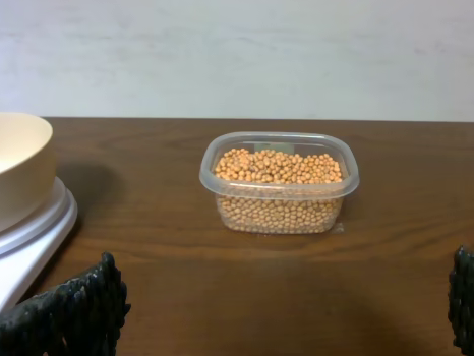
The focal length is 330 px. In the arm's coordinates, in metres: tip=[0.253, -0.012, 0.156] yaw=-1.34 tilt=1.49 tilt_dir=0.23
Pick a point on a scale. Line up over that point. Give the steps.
Scale: pixel (19, 243)
Spot straight below the gripper: below the image
Gap right in the image ≈ -0.228 m
Gap up in the image ≈ 0.149 m
Image right, in the arm's axes = (cos(yaw), sin(yaw)) = (cos(-1.34), sin(-1.34)) = (0.229, -0.973)
Image up, in the arm's axes = (-sin(yaw), cos(yaw)) = (0.973, 0.229)
Move = gap right × image right + gap up × image up = -0.228 × (0.229, -0.973) + 0.149 × (0.973, 0.229) = (0.093, 0.256) m
New position = tip + move = (0.253, -0.012) + (0.093, 0.256) = (0.346, 0.244) m
Length of the move = √(0.093² + 0.256²) = 0.272 m
Lined up before moving (within 0.02 m)? 0.272 ≥ 0.02, so no
